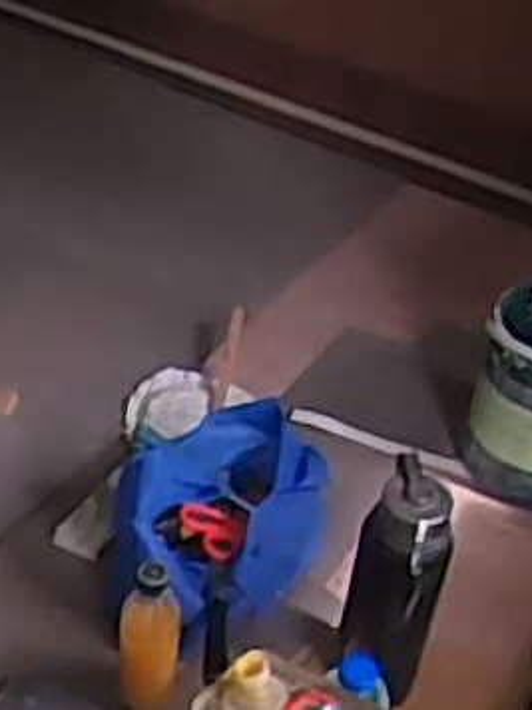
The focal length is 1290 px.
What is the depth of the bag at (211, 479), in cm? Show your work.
Endpoints: (201, 422), (199, 649)
Physical size ≈ 23.8 cm
Apparent size = sqrt((201 - 199)^2 + (649 - 422)^2) = 227 px
Depth = focal length * physical size / apparent size = 1290 * 23.8 / 227 = 135.3 cm
